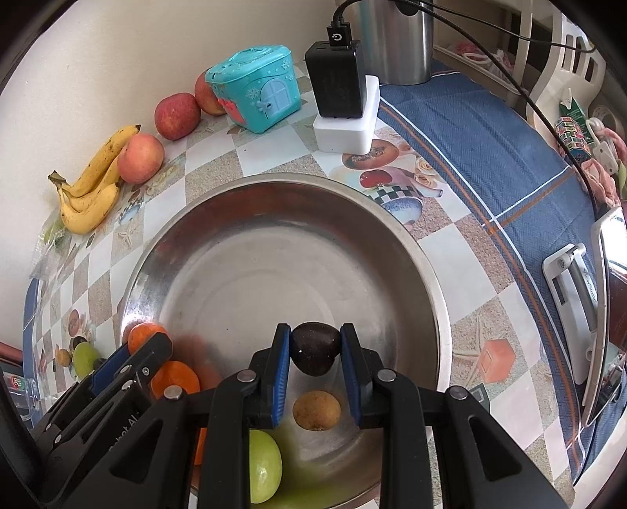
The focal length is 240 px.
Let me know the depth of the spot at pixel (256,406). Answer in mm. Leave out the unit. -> 66
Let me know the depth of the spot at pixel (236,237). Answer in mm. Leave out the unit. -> 186
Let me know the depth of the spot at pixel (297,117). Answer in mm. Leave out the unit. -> 236
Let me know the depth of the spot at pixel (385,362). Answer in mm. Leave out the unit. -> 134
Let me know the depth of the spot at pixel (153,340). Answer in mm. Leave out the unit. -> 129
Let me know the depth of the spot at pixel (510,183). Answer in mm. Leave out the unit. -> 156
